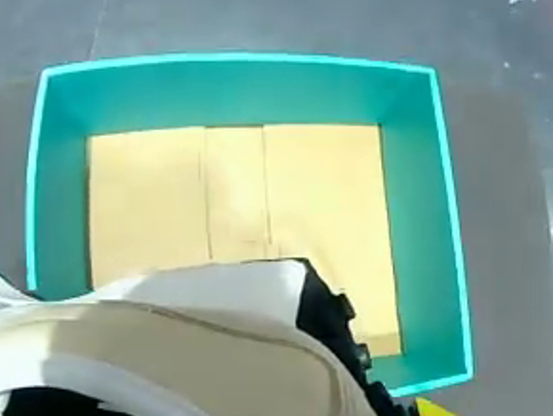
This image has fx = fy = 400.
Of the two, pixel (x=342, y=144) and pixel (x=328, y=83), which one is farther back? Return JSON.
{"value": "pixel (x=342, y=144)"}

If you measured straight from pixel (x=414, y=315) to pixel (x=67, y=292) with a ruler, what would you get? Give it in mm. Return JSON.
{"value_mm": 358}

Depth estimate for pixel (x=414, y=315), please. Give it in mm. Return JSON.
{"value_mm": 407}

